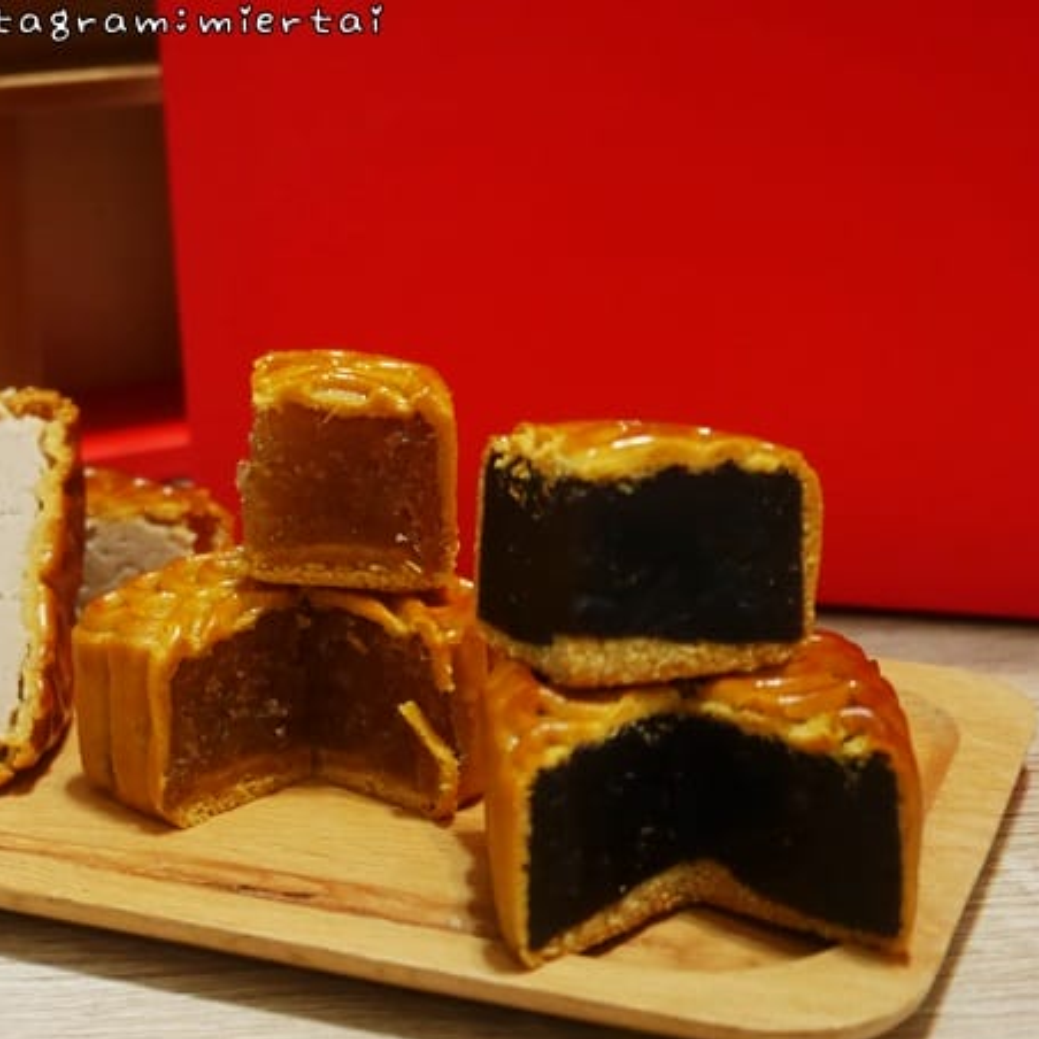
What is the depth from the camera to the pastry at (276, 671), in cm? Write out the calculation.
Edge pixels: (75, 687), (473, 687)
True size parallel to the image plane ≈ 7.6 cm
Size in the image = 473 - 75 = 398 px
Focal length ≈ 2210 px
Distance = focal length · true size / size in the image = 2210 · 7.6 / 398 = 42.2 cm
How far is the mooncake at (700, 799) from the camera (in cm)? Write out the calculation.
Edge pixels: (483, 796), (924, 799)
True size parallel to the image plane ≈ 7.3 cm
Size in the image = √((924 - 483)² + (799 - 796)²) = 441 px
Distance = focal length · true size / size in the image = 2210 · 7.3 / 441 = 36.6 cm
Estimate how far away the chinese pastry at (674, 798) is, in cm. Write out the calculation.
Edge pixels: (483, 798), (922, 798)
True size parallel to the image plane ≈ 7.3 cm
Size in the image = 922 - 483 = 439 px
Distance = focal length · true size / size in the image = 2210 · 7.3 / 439 = 36.7 cm
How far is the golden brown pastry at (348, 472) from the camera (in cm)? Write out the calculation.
Edge pixels: (346, 350), (346, 588)
True size parallel to the image plane ≈ 4.6 cm
Size in the image = 588 - 350 = 238 px
Distance = focal length · true size / size in the image = 2210 · 4.6 / 238 = 42.7 cm
